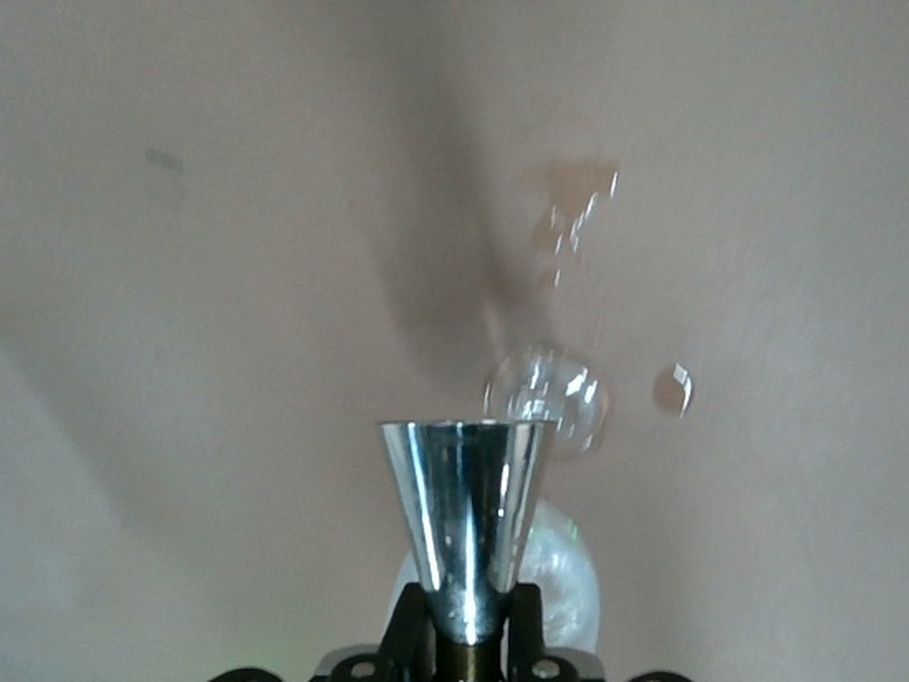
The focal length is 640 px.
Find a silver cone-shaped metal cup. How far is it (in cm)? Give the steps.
Pixel: (466, 475)
Opposite edges: (466, 423), (470, 645)
Size in pixels = sqrt((470 - 466)**2 + (645 - 423)**2) = 222 px
Real size ~ 4.8 cm
Depth = focal length * real size / size in pixels = 640 * 4.8 / 222 = 13.8 cm
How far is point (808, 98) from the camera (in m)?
0.256
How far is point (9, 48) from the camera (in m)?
0.302
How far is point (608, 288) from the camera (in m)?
0.314
